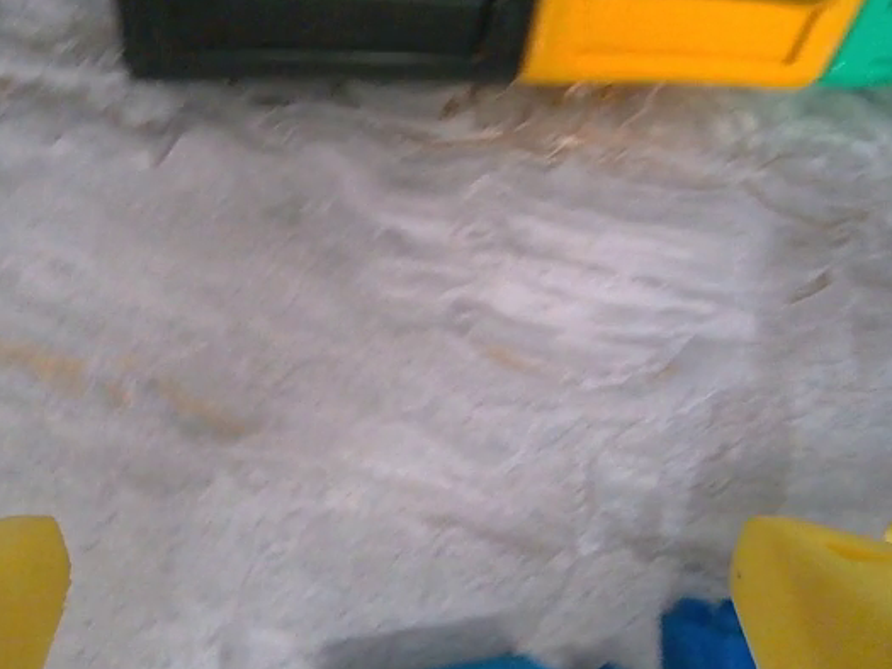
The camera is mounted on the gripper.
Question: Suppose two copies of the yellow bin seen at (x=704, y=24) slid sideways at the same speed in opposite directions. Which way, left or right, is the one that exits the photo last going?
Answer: Left.

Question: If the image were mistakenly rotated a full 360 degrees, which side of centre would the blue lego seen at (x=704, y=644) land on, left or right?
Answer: Right.

